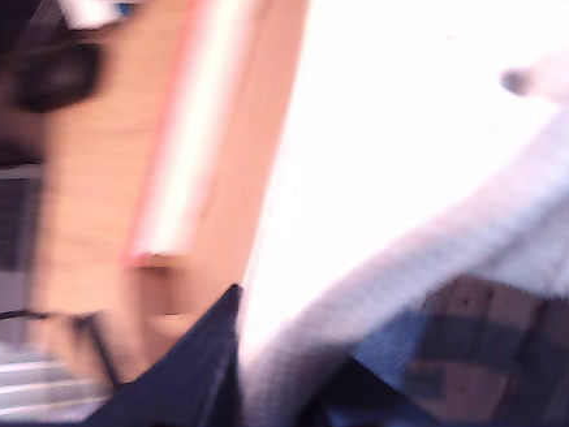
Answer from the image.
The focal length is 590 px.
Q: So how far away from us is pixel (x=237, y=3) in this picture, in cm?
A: Looks like 48.0 cm.
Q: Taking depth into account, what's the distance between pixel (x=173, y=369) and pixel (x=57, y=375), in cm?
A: I'd say 60.4 cm.
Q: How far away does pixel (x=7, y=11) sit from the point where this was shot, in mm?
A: About 712 mm.
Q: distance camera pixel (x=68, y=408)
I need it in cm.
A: 61.6 cm from the camera.
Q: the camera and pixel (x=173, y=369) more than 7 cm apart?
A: Yes.
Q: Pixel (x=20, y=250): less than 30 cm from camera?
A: No.
